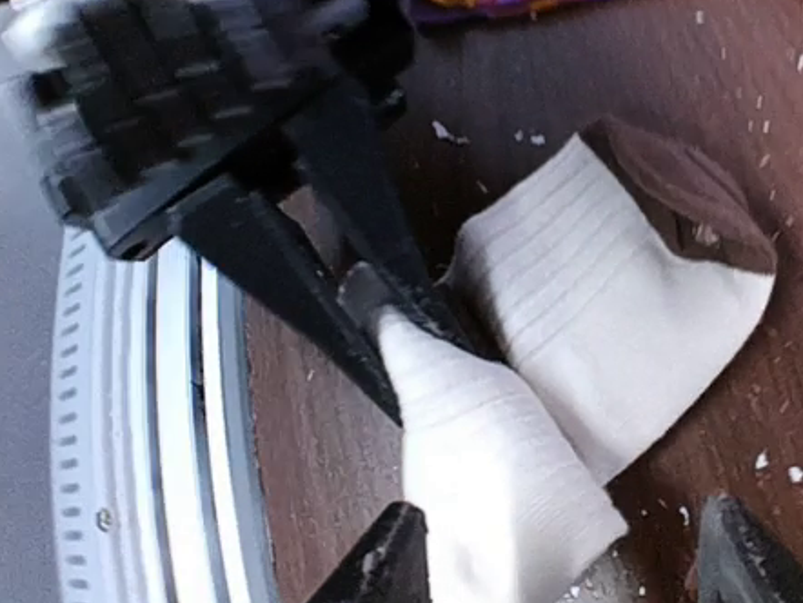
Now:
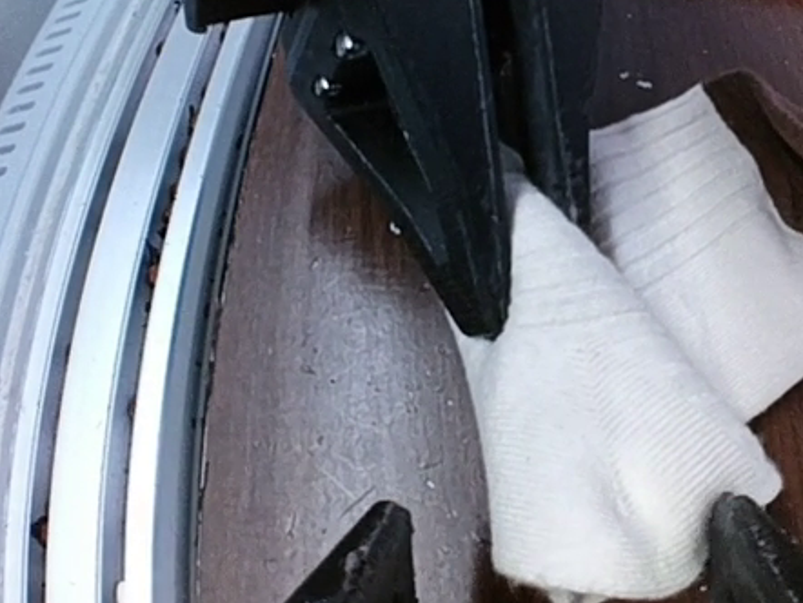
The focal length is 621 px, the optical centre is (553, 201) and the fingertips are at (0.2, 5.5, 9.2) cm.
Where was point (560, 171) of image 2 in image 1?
[405, 302]
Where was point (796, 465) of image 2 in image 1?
[713, 480]
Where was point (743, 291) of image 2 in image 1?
[629, 332]
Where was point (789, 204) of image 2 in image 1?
[674, 232]
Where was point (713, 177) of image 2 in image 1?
[598, 224]
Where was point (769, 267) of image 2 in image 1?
[650, 306]
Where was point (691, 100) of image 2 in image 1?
[570, 153]
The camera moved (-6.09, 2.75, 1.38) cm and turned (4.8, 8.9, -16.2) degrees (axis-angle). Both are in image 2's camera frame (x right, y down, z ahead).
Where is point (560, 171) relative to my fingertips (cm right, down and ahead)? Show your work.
Same point in image 1: (405, 302)
Lens distortion: small
Corrected for the turn = (405, 302) rotated by (-4.8, -8.9, 16.2) degrees = (264, 300)
Parallax in x = 264 - 560 = -296 px
Pixels from centre = 264 - 553 = -289 px
Depth = (focal length × move right - pixels from centre × move ahead) / parallax = (621 × (-6.09) - (-289) × 1.38) / (-296) = (-3781.89 - (-398.82)) / (-296) = -3383.07 / (-296) = 11.4 cm
Right of the camera = (x - centre x) × depth / focal length = (560 - 553) × 11.4 / 621 = 0.1 cm
Down from the camera = (y - centre y) × depth / focal length = (171 - 201) × 11.4 / 621 = -0.6 cm
From the fingertips = (right, down, depth) - fingertips = (0.1, -0.6, 11.4) - (0.2, 5.5, 9.2) = (-0.1, -6.1, 2.2) cm
If I closed now, would that point be between the fingertips? no
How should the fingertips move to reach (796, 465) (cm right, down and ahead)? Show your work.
Same point in image 1: (713, 480)
Lens distortion: too large to triangulate
Depth by eye ≈ 12.7 cm
Right of the camera ≈ 5.6 cm
Down from the camera ≈ 6.1 cm
From the fingertips = (right, down, depth) - fingertips = (5.6, 6.1, 12.7) - (0.2, 5.5, 9.2) = (5.4, 0.6, 3.5) cm
If I closed now, would that point be between the fingertips? no
